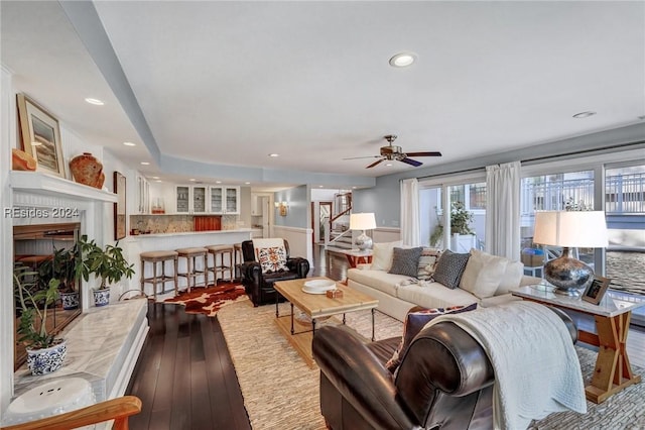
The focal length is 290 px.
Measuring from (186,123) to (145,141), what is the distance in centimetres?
51

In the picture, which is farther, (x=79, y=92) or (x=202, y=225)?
(x=202, y=225)

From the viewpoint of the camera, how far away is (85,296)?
2.92 meters

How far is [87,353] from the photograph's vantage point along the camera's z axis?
7.04 ft

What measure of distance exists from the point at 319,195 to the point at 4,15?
38.9 ft

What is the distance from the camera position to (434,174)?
6.33 metres

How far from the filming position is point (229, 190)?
22.9ft

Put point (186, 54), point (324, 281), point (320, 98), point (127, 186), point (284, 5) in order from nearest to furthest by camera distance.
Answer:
point (284, 5) → point (186, 54) → point (320, 98) → point (324, 281) → point (127, 186)

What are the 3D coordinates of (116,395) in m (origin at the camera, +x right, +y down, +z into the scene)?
(-1.55, 1.35, 2.15)

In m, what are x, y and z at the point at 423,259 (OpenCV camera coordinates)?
(1.44, 0.64, 4.07)

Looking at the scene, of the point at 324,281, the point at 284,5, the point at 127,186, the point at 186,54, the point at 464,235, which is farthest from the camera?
the point at 464,235

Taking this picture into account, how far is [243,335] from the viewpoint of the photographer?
330 cm

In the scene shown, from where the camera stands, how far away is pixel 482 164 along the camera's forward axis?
5.36 meters

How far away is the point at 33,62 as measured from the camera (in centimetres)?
150

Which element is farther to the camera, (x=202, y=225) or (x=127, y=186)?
(x=202, y=225)

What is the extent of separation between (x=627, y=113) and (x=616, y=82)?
1171mm

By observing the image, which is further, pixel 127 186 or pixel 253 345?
pixel 127 186

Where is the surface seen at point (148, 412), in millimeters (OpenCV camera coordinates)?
(-1264, 1432, 2086)

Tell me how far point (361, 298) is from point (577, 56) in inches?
100

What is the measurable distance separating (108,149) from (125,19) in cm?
242

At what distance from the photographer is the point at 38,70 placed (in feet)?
5.21

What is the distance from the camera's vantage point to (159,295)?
4.91 meters

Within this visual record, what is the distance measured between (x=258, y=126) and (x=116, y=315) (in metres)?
2.48
